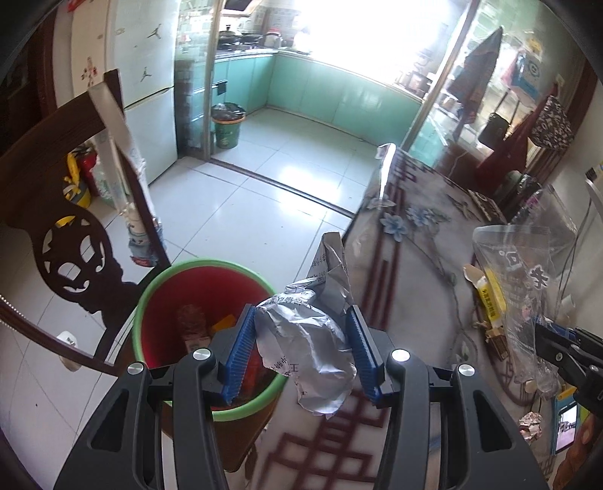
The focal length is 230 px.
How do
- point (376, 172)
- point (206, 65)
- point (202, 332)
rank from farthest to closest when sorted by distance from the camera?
point (206, 65) → point (376, 172) → point (202, 332)

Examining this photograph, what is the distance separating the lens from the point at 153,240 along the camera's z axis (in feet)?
1.475

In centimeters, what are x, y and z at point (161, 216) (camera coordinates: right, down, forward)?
(-83.0, -22.0, 117.3)

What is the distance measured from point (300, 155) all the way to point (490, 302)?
5.945ft

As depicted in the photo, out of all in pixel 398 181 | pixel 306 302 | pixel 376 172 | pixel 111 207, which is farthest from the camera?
pixel 111 207

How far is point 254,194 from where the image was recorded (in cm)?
142.8

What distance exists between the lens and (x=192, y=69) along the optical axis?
3.321 ft

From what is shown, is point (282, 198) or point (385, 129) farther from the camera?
point (385, 129)

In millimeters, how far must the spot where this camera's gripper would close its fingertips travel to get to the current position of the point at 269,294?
224

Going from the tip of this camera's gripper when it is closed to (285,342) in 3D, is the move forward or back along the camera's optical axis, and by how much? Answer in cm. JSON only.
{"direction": "back", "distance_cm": 3.5}

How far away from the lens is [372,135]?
228.3 cm

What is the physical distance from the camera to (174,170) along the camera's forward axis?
1414 mm

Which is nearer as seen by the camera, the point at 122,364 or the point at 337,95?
the point at 122,364

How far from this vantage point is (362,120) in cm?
219.1

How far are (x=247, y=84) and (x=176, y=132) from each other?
920 mm

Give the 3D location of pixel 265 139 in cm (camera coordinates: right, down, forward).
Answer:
(-33.2, -103.1, 188.8)

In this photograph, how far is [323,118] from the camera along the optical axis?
2321 millimetres

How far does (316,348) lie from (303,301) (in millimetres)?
23

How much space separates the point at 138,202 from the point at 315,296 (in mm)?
432

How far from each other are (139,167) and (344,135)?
7.939 ft

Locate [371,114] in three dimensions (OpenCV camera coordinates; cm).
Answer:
(74.8, -150.8, 209.2)

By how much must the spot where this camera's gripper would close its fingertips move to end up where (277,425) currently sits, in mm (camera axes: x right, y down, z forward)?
(-25, 145, 63)

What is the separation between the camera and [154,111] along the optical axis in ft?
3.235

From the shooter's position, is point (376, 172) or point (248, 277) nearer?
point (248, 277)

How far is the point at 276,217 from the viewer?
1.353m

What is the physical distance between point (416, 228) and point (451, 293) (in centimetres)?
14.1

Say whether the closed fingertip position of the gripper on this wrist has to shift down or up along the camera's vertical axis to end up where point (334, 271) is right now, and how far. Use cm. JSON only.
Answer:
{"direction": "up", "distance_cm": 2.6}
